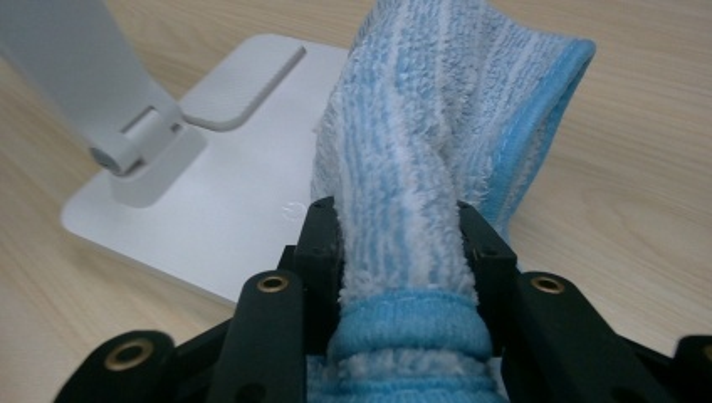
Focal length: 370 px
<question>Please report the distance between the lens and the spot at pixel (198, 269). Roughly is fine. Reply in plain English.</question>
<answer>It's about 6 inches away.</answer>
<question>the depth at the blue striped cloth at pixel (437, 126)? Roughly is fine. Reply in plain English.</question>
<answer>4 inches.</answer>
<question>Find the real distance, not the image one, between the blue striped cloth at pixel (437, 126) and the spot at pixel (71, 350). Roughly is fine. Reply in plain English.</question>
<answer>About 6 inches apart.</answer>
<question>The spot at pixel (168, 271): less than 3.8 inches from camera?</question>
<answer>No</answer>
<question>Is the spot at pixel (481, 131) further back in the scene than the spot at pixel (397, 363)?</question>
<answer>Yes</answer>
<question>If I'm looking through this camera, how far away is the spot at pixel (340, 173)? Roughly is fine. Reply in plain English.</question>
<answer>4 inches.</answer>
